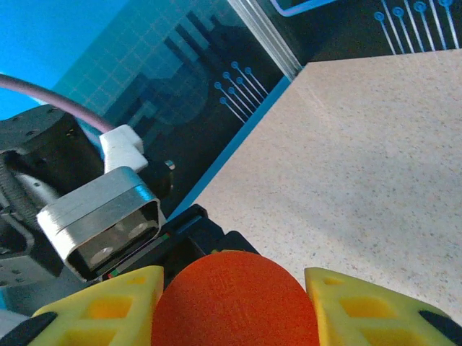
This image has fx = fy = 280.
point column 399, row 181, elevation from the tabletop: 0.0 cm
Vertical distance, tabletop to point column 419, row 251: 0.0 cm
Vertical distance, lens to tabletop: 34.9 cm
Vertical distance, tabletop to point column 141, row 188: 31.1 cm
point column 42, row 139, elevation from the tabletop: 35.1 cm
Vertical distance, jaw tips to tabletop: 28.2 cm
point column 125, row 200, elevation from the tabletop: 31.4 cm
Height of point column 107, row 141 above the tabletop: 32.9 cm
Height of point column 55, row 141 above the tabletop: 34.6 cm
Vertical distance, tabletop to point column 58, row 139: 34.5 cm
